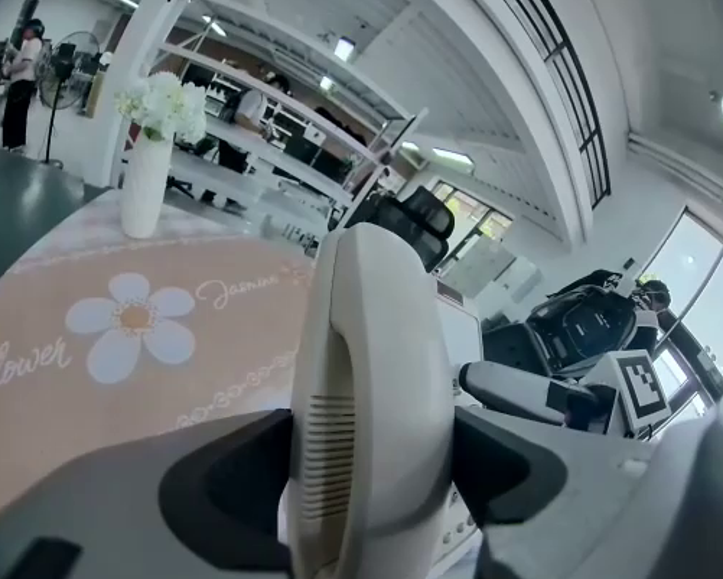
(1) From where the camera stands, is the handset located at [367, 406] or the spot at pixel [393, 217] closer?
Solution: handset located at [367, 406]
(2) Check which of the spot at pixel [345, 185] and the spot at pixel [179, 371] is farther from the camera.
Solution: spot at pixel [345, 185]
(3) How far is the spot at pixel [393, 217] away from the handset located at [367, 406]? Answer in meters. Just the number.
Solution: 1.06
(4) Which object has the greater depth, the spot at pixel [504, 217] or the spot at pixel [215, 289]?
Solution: spot at pixel [504, 217]
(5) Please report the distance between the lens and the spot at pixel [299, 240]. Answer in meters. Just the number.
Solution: 2.61
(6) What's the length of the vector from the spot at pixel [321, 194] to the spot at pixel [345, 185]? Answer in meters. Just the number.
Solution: 0.42
